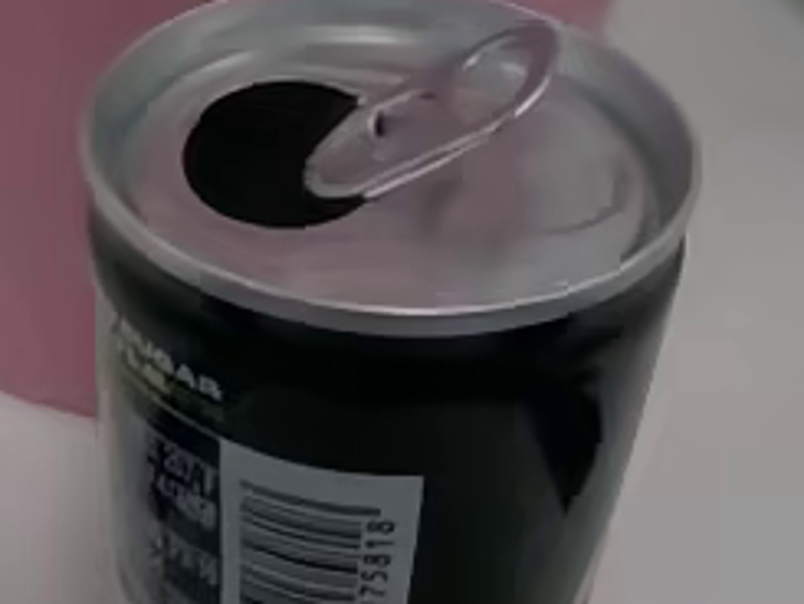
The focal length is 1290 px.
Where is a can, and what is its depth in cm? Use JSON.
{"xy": [375, 356], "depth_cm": 9.5}
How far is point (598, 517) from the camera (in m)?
0.119
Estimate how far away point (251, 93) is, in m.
0.120
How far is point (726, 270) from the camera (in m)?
0.273
